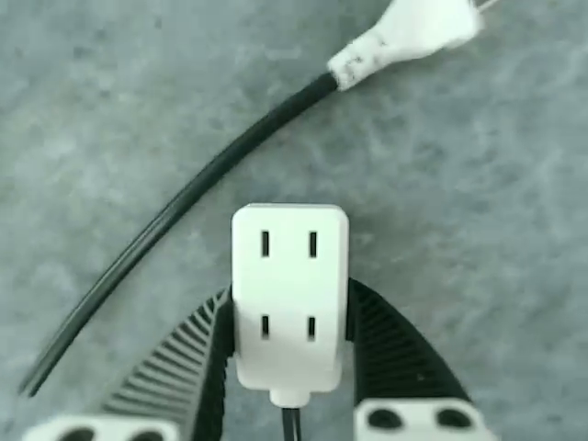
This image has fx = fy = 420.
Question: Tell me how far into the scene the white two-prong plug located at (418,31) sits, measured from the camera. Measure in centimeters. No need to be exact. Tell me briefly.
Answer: The camera is separated from the white two-prong plug located at (418,31) by 11 centimeters.

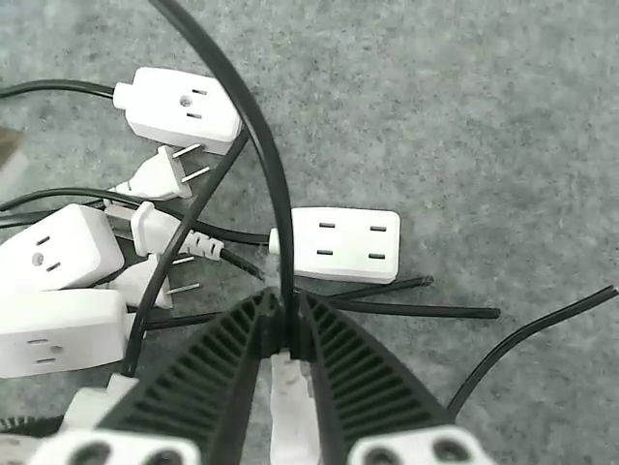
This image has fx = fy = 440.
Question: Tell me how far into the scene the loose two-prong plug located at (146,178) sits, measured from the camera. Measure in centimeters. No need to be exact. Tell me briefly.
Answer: The camera is separated from the loose two-prong plug located at (146,178) by 20 centimeters.

